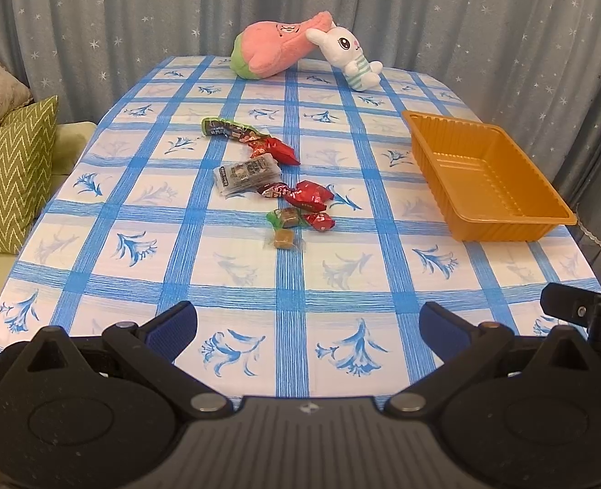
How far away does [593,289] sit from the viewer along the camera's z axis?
1.164 feet

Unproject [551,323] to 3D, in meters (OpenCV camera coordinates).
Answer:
(0.297, 0.100, 0.317)

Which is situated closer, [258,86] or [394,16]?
[258,86]

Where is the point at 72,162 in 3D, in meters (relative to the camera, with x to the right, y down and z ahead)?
(-0.738, -0.252, 0.900)

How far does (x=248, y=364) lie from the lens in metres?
0.280

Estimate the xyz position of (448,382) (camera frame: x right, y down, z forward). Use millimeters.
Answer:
(33, 31, 66)

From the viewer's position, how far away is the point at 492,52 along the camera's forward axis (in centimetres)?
82.3

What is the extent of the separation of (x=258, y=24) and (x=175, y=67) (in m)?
0.250

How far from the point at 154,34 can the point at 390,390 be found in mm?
1031

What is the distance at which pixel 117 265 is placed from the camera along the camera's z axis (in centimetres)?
33.2

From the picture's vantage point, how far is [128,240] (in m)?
0.357

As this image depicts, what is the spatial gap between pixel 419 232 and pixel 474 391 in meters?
0.370

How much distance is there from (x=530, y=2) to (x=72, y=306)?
1382 mm

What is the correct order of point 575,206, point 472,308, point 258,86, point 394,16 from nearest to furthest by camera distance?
point 472,308, point 258,86, point 394,16, point 575,206

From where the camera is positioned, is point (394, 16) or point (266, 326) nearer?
point (266, 326)

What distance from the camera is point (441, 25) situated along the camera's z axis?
80.8 cm

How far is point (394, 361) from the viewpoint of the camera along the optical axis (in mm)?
290

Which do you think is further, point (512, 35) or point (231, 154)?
point (512, 35)

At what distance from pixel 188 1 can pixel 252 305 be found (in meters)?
0.863

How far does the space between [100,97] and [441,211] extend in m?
1.056

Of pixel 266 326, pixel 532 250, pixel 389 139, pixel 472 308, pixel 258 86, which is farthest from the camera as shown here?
pixel 258 86

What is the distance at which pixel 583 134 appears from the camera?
101.3cm

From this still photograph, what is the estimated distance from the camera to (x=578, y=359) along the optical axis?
6.3 centimetres
